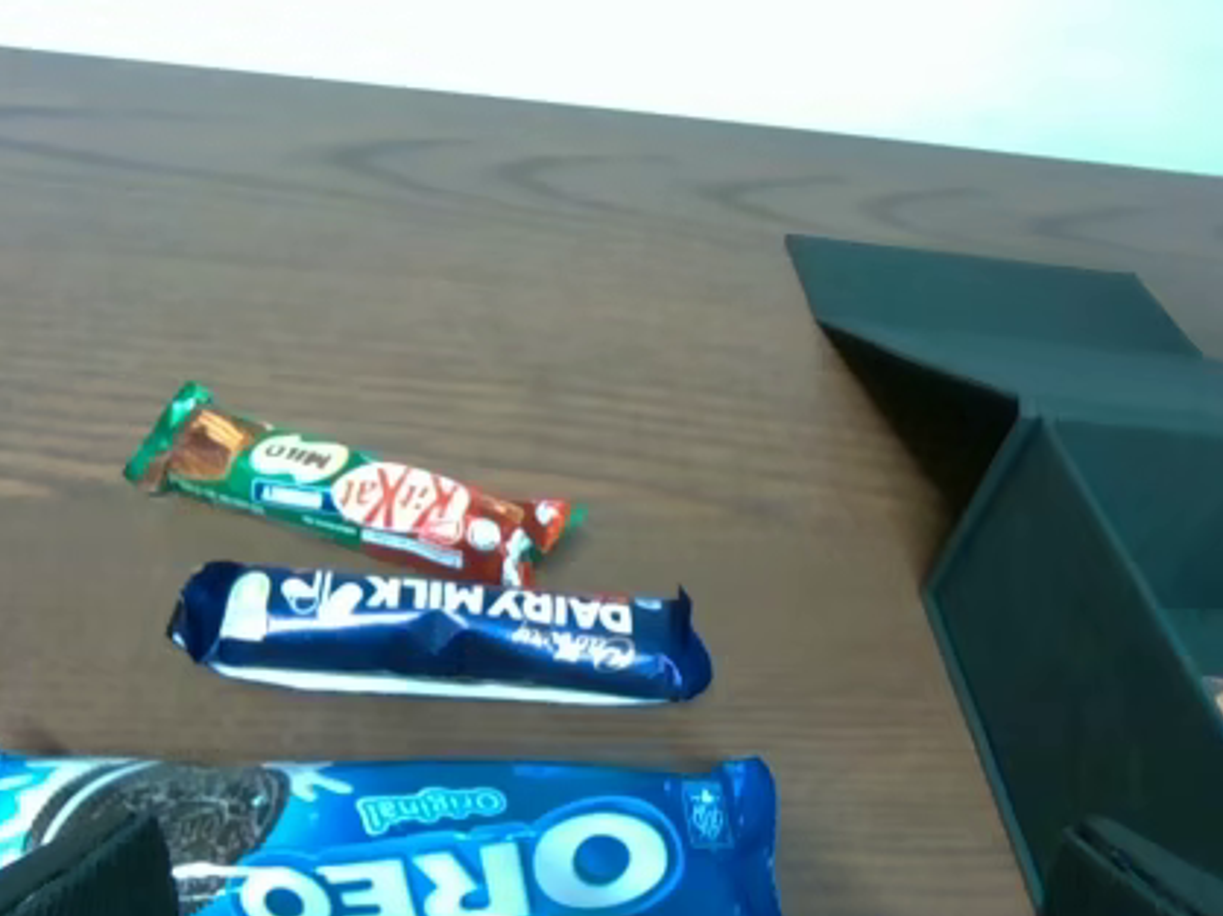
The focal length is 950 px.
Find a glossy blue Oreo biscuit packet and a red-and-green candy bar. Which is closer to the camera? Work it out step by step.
Glossy blue Oreo biscuit packet: pixel (449, 879), depth ≈ 18.4 cm
Red-and-green candy bar: pixel (396, 510), depth ≈ 28.3 cm
Depths: 18.4 < 28.3
Closer to the camera: glossy blue Oreo biscuit packet
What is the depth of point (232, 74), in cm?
53.2
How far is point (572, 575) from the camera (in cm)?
30.4
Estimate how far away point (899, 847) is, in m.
0.253
